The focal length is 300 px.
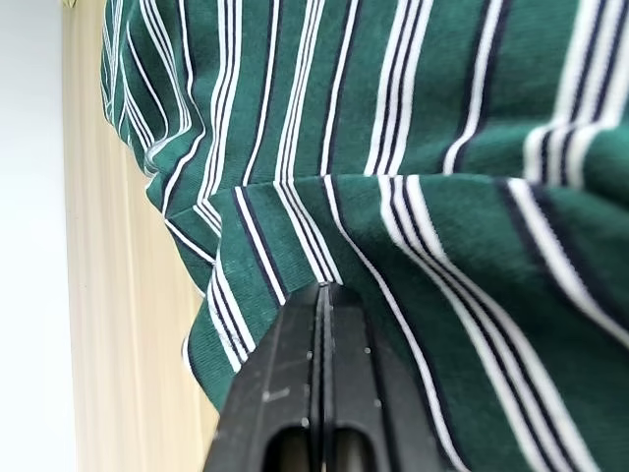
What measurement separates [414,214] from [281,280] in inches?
2.03

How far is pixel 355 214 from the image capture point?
0.082 metres

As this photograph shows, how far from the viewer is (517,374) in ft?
0.209

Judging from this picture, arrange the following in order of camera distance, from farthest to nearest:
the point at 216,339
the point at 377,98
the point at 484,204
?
the point at 216,339, the point at 377,98, the point at 484,204

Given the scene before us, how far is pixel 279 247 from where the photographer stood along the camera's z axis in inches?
4.06

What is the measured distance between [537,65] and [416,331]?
0.064 m

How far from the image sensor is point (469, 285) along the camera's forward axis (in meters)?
0.067

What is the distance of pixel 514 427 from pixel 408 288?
0.121 ft

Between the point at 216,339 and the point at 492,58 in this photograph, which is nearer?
the point at 492,58

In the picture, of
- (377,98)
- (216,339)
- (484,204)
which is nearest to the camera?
(484,204)

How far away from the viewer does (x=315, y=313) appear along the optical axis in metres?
0.075

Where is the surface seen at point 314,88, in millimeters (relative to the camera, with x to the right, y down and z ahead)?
(-1, -54, 97)

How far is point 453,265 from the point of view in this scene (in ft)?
0.221

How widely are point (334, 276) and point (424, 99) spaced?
0.175 feet

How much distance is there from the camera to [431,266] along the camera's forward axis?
7.1cm

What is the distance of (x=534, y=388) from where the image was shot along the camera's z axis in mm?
62

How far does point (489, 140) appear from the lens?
2.49 inches

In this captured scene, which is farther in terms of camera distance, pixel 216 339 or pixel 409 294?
pixel 216 339

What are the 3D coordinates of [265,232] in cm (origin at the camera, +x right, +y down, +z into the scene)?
(-1.9, -0.8, 10.6)

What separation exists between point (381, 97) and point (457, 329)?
0.208 ft

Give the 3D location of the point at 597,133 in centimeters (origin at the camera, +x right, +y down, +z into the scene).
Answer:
(5.1, -2.2, 5.4)

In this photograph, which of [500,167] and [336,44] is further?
[336,44]
